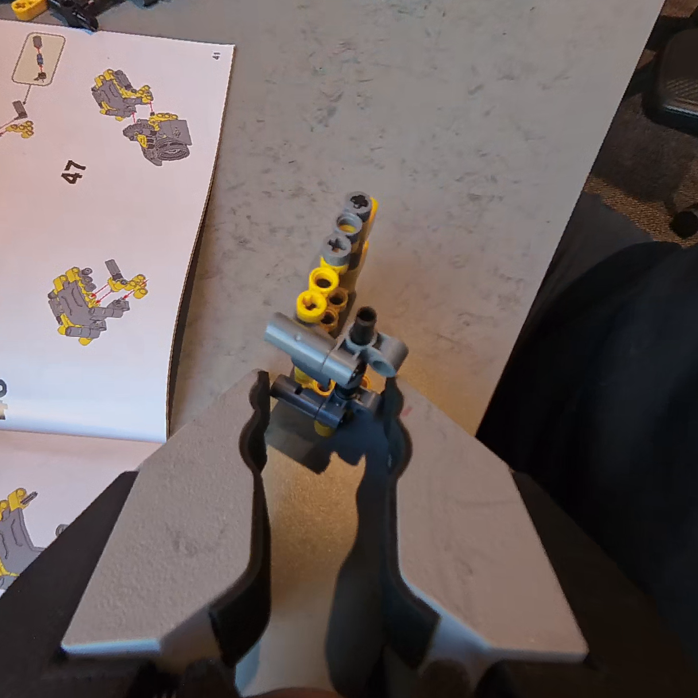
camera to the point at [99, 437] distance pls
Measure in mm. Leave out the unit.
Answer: 138
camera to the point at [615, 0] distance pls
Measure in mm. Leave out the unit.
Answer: 268
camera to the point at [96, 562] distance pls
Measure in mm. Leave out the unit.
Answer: 68
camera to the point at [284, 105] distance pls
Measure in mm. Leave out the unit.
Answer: 214
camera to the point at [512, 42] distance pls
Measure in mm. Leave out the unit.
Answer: 246
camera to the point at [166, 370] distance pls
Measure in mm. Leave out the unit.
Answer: 141
